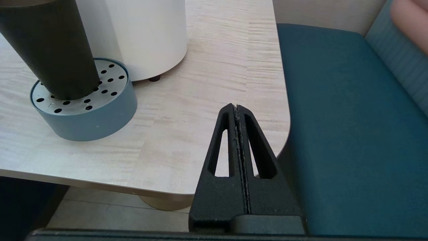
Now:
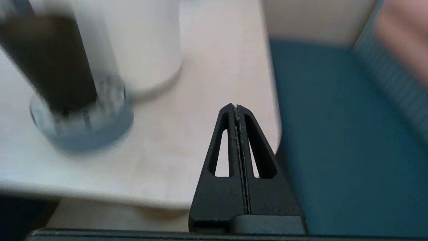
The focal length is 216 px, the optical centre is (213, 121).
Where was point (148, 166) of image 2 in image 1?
[152, 154]
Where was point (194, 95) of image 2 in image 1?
[200, 82]
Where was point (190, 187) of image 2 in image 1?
[195, 177]
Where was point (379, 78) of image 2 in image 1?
[393, 68]
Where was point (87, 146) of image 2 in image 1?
[89, 133]
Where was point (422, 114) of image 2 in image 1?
out of view
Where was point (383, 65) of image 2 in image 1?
[398, 54]
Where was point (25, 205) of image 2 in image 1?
[34, 192]
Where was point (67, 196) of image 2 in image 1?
[69, 183]
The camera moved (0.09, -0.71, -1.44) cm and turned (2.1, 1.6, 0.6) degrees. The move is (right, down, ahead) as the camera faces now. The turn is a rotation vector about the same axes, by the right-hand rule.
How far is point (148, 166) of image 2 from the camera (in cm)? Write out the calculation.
Same point in image 1: (152, 154)
Lens distortion: small
Corrected for the turn = (152, 154) rotated by (-2.1, -1.6, -0.6) degrees = (145, 163)
Shift in x = 145 - 148 = -3 px, too small to triangulate
Depth by eye ~ 28.4 cm
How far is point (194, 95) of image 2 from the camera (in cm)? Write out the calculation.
Same point in image 1: (200, 82)
Lens distortion: small
Corrected for the turn = (200, 82) rotated by (-2.1, -1.6, -0.6) degrees = (194, 90)
Shift in y = 90 - 95 = -5 px, too small to triangulate
Depth by eye ~ 38.8 cm
